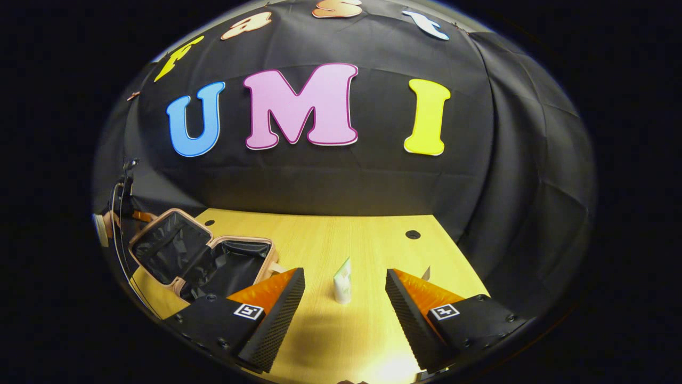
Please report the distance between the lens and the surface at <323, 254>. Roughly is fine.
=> 48 cm
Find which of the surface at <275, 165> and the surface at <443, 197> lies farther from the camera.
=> the surface at <443, 197>
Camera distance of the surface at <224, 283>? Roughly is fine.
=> 31 cm
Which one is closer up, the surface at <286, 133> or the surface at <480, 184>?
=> the surface at <286, 133>
